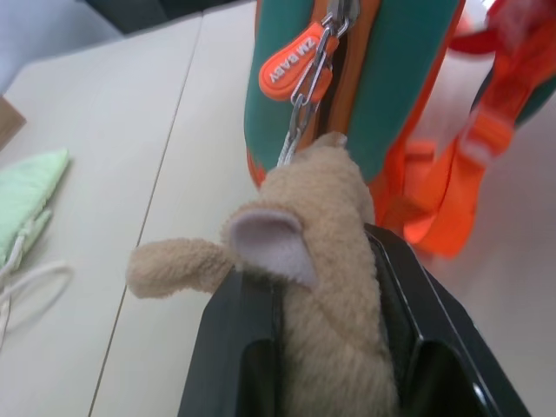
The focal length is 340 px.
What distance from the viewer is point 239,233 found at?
0.221 ft

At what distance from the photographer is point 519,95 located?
19.9 centimetres

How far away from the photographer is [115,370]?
0.281 meters

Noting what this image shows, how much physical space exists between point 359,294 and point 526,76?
0.671ft

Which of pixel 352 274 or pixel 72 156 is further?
pixel 72 156

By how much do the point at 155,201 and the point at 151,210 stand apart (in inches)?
0.46

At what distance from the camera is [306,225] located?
6.8 cm

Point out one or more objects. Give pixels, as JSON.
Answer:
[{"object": "backpack", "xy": [391, 78]}]

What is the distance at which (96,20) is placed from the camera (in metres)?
0.916

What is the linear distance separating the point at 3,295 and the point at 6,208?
0.099m

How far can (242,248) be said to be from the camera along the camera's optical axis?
6.6cm

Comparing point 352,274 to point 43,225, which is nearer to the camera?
point 352,274

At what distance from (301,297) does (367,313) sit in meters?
0.012

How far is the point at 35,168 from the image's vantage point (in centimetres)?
43.4

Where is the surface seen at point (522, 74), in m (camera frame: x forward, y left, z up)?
(0.192, -0.140, 0.078)

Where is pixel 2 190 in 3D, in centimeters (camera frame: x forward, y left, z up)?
(41.2, 33.8, 2.4)

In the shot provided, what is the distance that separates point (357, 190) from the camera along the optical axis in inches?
3.25
